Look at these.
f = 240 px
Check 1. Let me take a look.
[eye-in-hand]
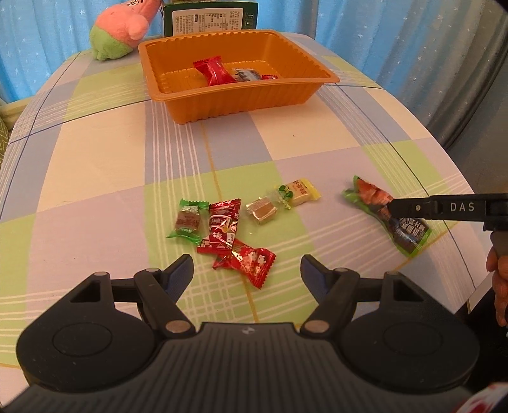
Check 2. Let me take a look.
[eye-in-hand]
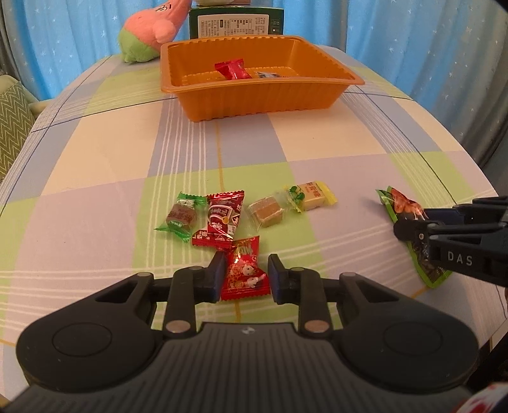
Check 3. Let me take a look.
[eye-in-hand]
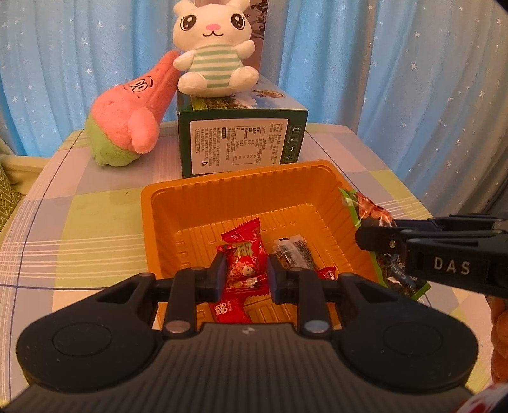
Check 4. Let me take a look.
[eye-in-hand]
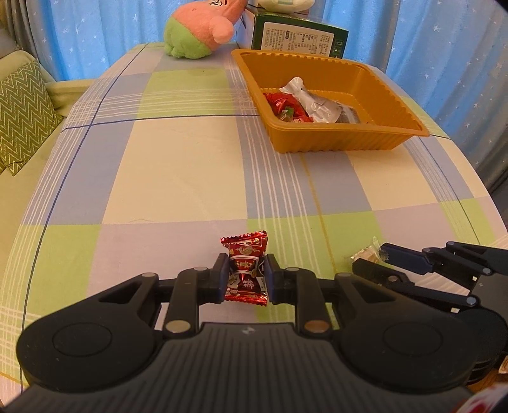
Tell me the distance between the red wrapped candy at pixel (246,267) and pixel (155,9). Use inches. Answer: 36.3 in
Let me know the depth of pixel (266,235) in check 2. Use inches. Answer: 7.5 in
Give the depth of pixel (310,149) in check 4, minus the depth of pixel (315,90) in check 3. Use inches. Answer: -14.8 in
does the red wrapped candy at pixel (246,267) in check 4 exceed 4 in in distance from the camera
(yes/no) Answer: yes
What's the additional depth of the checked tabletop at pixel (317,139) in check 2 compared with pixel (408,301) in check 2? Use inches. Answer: 8.5 in
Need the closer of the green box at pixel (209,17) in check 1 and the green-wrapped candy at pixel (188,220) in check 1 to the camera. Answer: the green-wrapped candy
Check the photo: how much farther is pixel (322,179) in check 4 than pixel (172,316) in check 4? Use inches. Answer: 8.2 in
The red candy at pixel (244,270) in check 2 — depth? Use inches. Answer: 5.8 in
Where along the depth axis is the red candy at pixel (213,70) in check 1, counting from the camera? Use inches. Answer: 13.1 in
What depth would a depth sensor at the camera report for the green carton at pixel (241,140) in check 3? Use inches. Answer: 14.1 in
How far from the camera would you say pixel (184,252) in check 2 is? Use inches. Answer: 7.0 in
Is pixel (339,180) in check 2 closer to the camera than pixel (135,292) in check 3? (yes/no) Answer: no
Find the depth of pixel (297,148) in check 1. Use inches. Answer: 11.6 in
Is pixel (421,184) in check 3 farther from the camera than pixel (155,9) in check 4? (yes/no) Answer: yes
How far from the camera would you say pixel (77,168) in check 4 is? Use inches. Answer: 9.5 in
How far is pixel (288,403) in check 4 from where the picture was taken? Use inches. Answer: 1.4 in
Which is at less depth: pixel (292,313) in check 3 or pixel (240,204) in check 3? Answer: pixel (292,313) in check 3
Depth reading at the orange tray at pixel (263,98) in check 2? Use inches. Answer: 11.1 in
